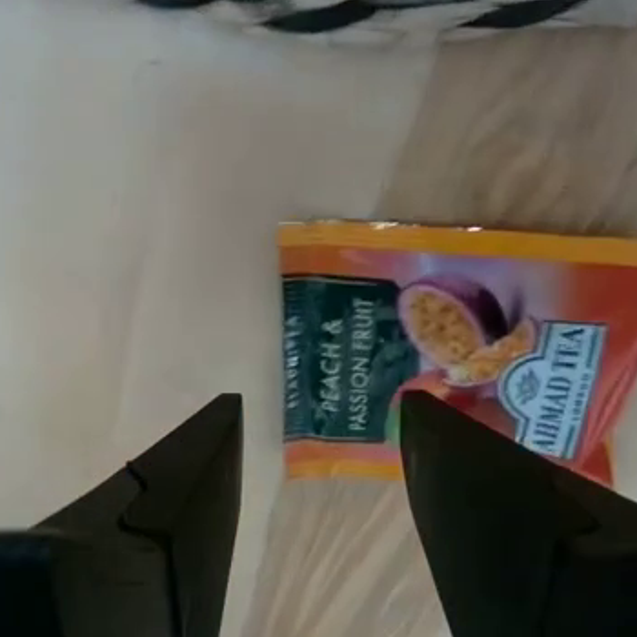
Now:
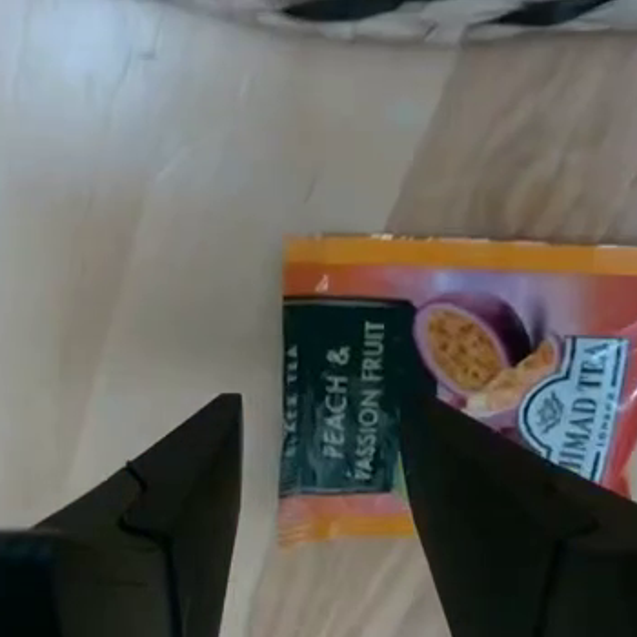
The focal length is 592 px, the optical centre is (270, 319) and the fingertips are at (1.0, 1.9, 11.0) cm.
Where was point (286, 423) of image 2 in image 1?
[288, 381]
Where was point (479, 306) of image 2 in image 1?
[459, 290]
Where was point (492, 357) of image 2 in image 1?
[470, 335]
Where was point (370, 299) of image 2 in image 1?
[358, 278]
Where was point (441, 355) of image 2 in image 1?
[422, 331]
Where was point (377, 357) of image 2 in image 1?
[366, 329]
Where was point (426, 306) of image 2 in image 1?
[409, 287]
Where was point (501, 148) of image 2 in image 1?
[485, 141]
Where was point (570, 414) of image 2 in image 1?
[545, 390]
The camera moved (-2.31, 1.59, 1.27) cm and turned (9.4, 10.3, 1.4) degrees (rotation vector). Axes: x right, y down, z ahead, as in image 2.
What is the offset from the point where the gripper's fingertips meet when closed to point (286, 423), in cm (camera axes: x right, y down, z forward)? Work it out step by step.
In image 1: (288, 381)
Lens distortion: small
Without the rotation = (288, 381) rotated by (-9.4, -10.3, -1.4) degrees = (182, 484)
Parallax in x = 182 - 286 = -104 px
Pixels from centre = 182 - 270 = -88 px
Depth = (focal length * move right - pixels from centre * move ahead) / parallax = (592 * (-2.31) - (-88) * 1.27) / (-104) = (-1367.52 - (-111.76)) / (-104) = -1255.76 / (-104) = 12.1 cm
Right of the camera = (x - centre x) * depth / focal length = (286 - 270) * 12.1 / 592 = 0.3 cm
Down from the camera = (y - centre y) * depth / focal length = (423 - 319) * 12.1 / 592 = 2.1 cm
From the fingertips = (right, down, depth) - fingertips = (0.3, 2.1, 12.1) - (1.0, 1.9, 11.0) = (-0.7, 0.2, 1.1) cm
Between the fingers? maybe
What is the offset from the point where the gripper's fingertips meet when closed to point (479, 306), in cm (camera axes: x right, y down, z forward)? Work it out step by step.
In image 1: (459, 290)
Lens distortion: small
Without the rotation = (459, 290) rotated by (-9.4, -10.3, -1.4) degrees = (348, 384)
Parallax in x = 348 - 479 = -131 px
Pixels from centre = 348 - 270 = 78 px
Depth = (focal length * move right - pixels from centre * move ahead) / parallax = (592 * (-2.31) - 78 * 1.27) / (-131) = (-1367.52 - 99.06) / (-131) = -1466.58 / (-131) = 11.2 cm
Right of the camera = (x - centre x) * depth / focal length = (479 - 270) * 11.2 / 592 = 4.0 cm
Down from the camera = (y - centre y) * depth / focal length = (306 - 319) * 11.2 / 592 = -0.2 cm
From the fingertips = (right, down, depth) - fingertips = (4.0, -0.2, 11.2) - (1.0, 1.9, 11.0) = (3.0, -2.1, 0.2) cm
Between the fingers? no
